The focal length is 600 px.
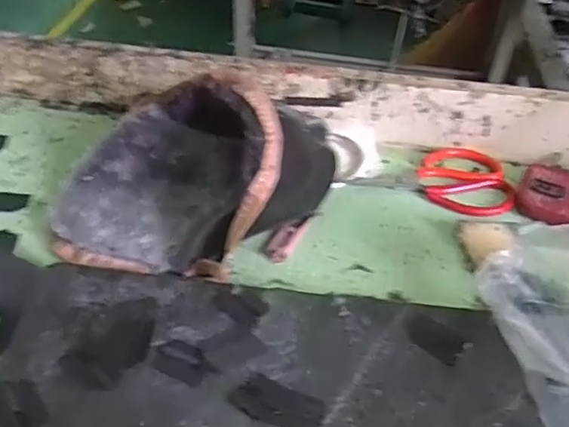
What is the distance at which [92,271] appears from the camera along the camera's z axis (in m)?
0.484

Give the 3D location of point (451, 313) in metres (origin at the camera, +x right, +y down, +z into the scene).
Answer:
(0.133, 0.079, 0.478)

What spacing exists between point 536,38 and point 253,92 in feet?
6.496

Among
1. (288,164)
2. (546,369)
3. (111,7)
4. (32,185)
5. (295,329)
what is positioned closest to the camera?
(546,369)

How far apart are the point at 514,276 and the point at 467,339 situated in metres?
0.071

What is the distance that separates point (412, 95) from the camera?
628 mm

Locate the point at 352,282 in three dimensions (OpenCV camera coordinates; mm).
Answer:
(59, 60, 523)

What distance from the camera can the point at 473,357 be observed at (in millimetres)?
441

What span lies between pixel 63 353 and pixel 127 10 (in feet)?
8.359

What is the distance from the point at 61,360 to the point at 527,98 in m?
0.501

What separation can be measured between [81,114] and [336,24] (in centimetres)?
220.1

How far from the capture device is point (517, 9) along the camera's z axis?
1559 millimetres

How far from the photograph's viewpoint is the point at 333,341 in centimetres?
44.9

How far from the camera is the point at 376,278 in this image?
52.9 centimetres

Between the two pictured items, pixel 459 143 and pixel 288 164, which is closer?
pixel 288 164

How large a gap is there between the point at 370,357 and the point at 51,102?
48.0cm

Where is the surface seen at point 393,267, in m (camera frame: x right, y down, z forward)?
(0.098, 0.048, 0.539)

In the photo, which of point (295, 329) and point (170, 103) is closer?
point (295, 329)

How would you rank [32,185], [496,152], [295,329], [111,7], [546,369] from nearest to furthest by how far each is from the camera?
1. [546,369]
2. [295,329]
3. [32,185]
4. [496,152]
5. [111,7]

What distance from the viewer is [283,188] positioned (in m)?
0.528

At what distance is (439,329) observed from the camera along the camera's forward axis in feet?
1.512

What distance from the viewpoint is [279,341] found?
444 millimetres

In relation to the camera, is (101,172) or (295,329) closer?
(295,329)
